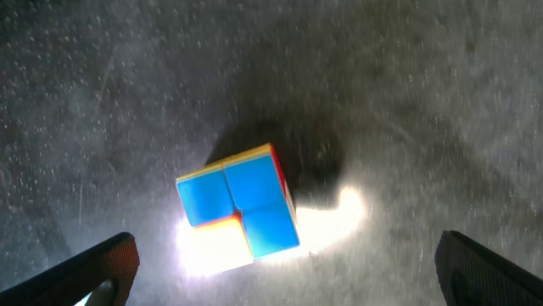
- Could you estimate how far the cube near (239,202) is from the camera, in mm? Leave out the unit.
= 138
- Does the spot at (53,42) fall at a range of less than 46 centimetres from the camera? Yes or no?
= yes
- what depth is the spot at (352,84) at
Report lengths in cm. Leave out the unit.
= 18.1
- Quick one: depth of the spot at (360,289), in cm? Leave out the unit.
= 19.3
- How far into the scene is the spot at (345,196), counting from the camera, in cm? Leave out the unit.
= 18.8
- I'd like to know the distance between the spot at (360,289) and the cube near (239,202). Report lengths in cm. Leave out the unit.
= 11.8
